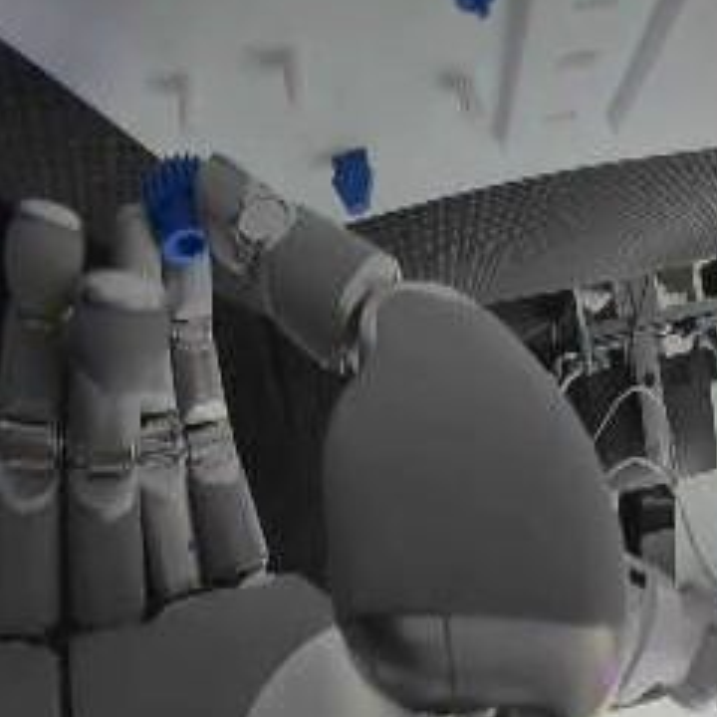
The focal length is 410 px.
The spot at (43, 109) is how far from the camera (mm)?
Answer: 115mm.
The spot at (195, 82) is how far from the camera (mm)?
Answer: 130mm.
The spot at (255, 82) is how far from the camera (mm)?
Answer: 138mm.
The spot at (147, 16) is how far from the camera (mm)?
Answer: 97mm.
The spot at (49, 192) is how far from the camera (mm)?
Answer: 165mm.
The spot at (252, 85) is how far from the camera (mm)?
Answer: 140mm.
